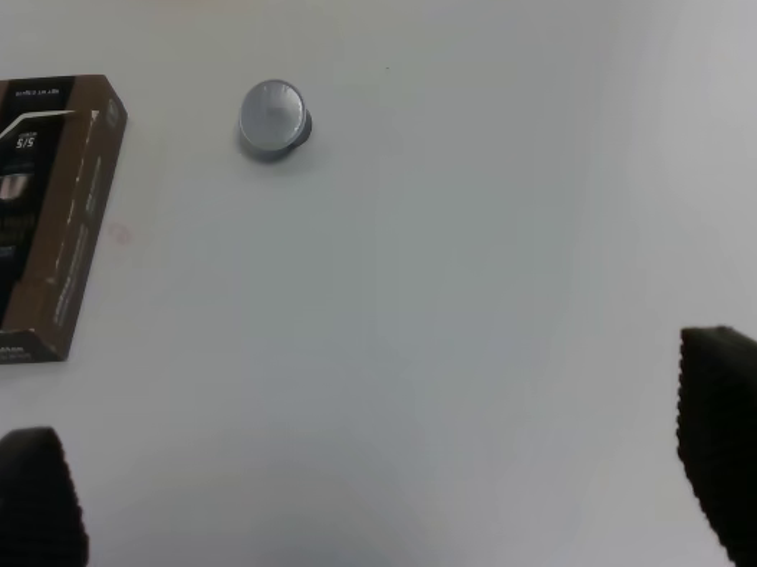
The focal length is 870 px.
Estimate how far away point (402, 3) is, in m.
0.51
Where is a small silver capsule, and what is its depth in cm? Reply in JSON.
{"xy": [275, 116], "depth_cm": 42.3}
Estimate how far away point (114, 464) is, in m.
0.35
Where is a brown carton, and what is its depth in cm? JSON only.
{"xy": [30, 216], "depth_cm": 39.0}
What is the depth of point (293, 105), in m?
0.42
